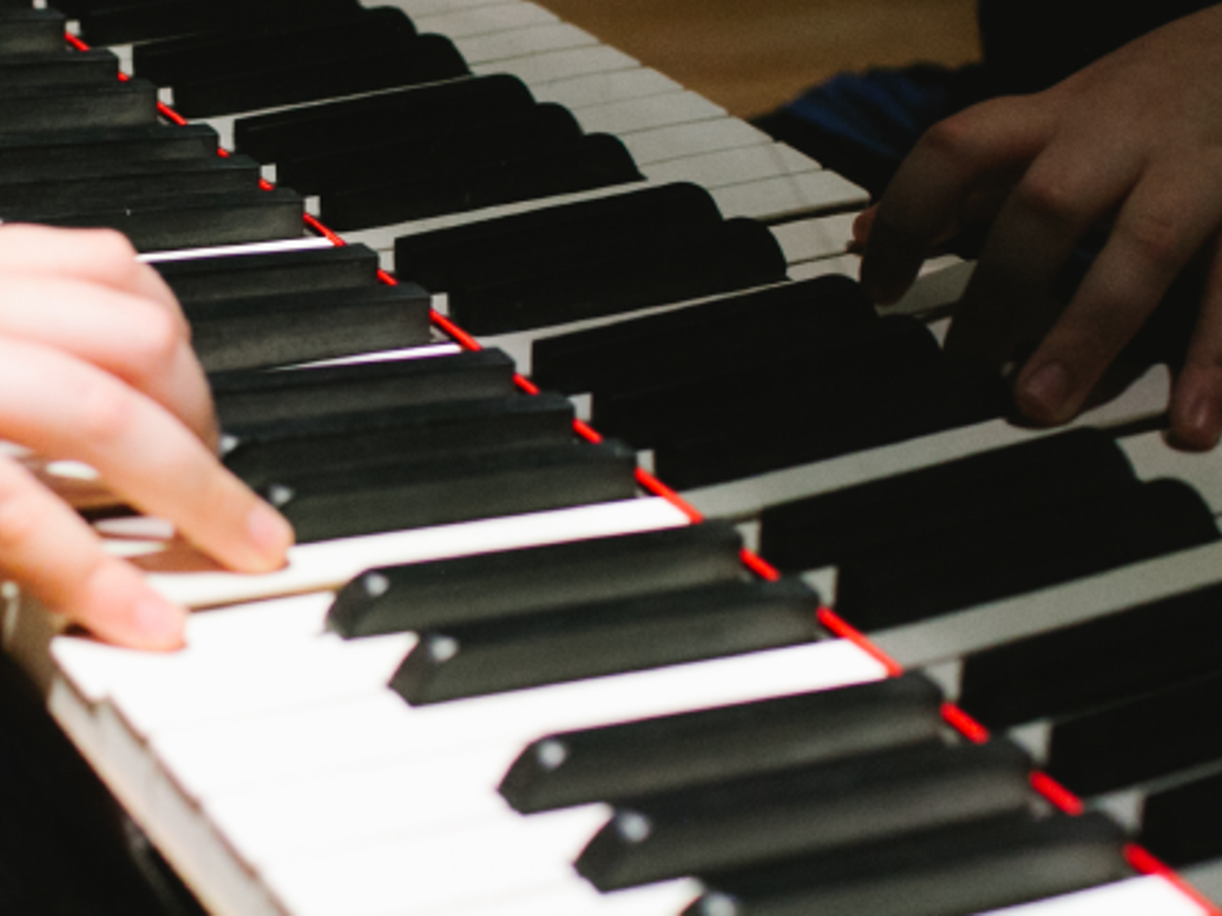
Going by longest dimension, the larger of the white piano key at x=484, y=718 and the black piano key at x=806, y=812 is the white piano key.
Looking through the camera, the white piano key at x=484, y=718 is about 48.5 cm away.
In this image, the depth of the black piano key at x=806, y=812 is roughly 45.9 cm.
In the real scene, the white piano key at x=484, y=718 and the black piano key at x=806, y=812 are separated by 6.3 cm, point to point.
